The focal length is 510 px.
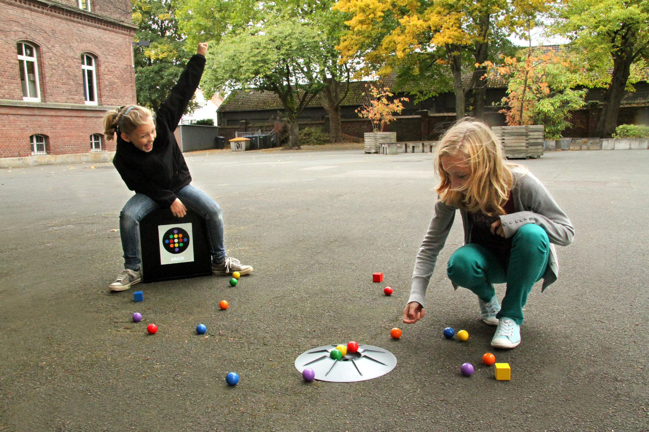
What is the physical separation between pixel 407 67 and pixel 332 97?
21.9 ft

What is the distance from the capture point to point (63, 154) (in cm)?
2225

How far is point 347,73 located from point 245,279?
1220 inches

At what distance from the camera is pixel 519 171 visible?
2893 millimetres

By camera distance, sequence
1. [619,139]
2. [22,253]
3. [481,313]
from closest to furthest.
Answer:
1. [481,313]
2. [22,253]
3. [619,139]

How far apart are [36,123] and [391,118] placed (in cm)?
1642

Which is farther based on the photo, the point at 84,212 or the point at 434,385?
the point at 84,212

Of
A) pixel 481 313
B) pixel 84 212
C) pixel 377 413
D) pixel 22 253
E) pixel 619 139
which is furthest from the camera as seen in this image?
pixel 619 139

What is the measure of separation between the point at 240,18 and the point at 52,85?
52.9ft

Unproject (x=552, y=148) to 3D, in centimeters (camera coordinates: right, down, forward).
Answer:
(1094, -327, 2464)

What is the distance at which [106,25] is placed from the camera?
956 inches

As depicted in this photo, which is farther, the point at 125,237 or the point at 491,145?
the point at 125,237

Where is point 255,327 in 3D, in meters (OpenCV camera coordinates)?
(-0.45, 0.73, 3.33)

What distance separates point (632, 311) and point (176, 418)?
2994 mm

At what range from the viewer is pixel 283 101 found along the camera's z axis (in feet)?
105

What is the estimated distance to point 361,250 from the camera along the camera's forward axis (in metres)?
5.36

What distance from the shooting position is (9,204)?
9109mm

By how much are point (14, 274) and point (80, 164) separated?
18.2 metres

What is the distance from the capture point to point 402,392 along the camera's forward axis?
96.3 inches

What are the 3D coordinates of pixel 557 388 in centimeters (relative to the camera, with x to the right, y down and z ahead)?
(111, 83, 246)

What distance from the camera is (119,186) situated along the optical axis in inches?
478

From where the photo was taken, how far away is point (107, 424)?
221 centimetres
